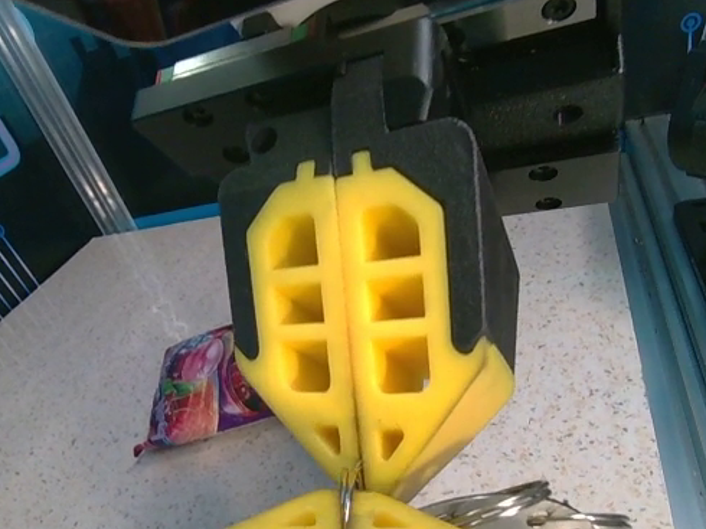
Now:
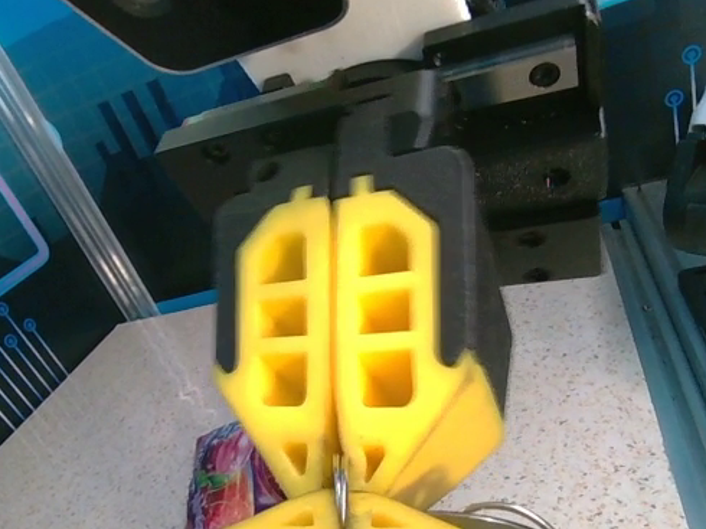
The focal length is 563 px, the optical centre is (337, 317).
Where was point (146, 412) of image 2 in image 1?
[116, 324]
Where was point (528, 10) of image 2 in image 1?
moved
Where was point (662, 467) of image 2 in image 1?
[637, 393]
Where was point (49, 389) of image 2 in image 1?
[18, 298]
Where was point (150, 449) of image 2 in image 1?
[118, 359]
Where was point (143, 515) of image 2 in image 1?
[106, 422]
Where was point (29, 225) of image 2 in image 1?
out of view
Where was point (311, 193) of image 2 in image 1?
moved
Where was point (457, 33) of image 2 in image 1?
moved
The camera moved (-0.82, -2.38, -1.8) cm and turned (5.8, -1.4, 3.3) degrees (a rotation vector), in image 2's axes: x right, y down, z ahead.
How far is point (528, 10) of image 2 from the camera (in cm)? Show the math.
In image 1: it moved, so can't triangulate
Estimated depth ≈ 10.9 cm
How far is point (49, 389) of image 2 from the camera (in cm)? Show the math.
In image 1: (18, 298)
Lens distortion: small
Without the rotation = (18, 298) rotated by (-5.8, 1.4, -3.3) degrees = (36, 373)
Disparity in y = 373 − 389 = -16 px
Pixels from centre = 373 − 317 = 56 px
Depth = (focal length × move down − pixels from centre × move ahead) ÷ disparity = (563 × (-2.38) − 56 × (-1.8)) ÷ (-16) = (-1339.94 − (-100.8)) ÷ (-16) = -1239.14 ÷ (-16) = 77.4 cm
